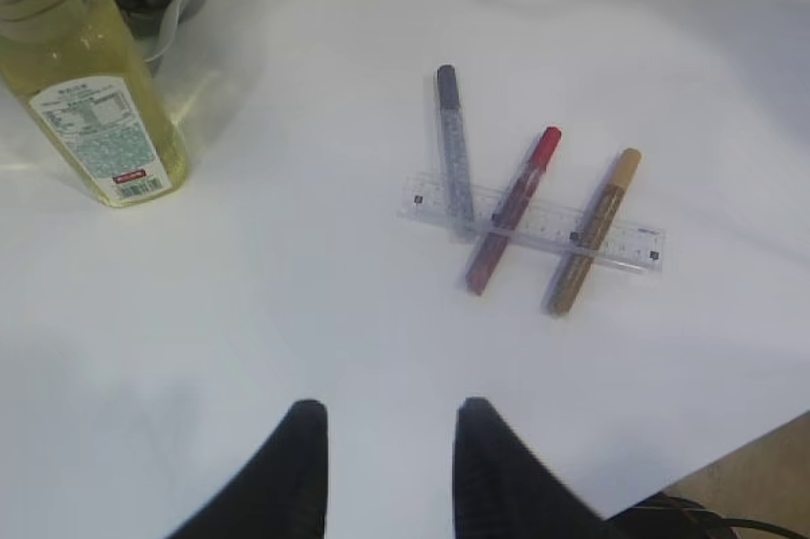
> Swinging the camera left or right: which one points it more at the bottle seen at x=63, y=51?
left
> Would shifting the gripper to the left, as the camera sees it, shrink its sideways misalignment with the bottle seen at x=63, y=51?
yes
